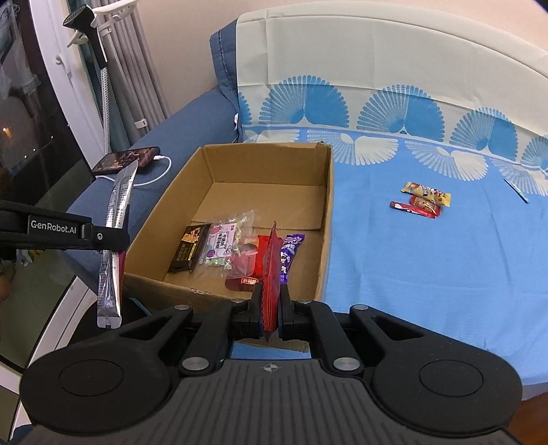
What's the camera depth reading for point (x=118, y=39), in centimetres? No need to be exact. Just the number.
66
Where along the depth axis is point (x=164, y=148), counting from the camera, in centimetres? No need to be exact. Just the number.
52
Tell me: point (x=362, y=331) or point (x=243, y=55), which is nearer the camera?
point (x=362, y=331)
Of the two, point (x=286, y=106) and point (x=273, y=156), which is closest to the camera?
point (x=273, y=156)
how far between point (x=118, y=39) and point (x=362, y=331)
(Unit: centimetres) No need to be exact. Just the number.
116
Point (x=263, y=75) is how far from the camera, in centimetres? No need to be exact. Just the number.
67
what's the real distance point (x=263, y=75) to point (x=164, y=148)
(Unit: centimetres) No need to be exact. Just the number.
38
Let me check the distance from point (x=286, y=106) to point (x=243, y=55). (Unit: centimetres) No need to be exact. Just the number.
21
